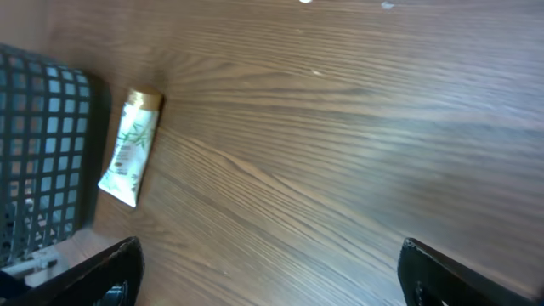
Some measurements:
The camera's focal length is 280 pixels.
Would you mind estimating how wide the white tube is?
Approximately 0.052 meters

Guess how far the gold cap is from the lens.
Approximately 0.413 meters

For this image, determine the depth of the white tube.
Approximately 0.466 meters

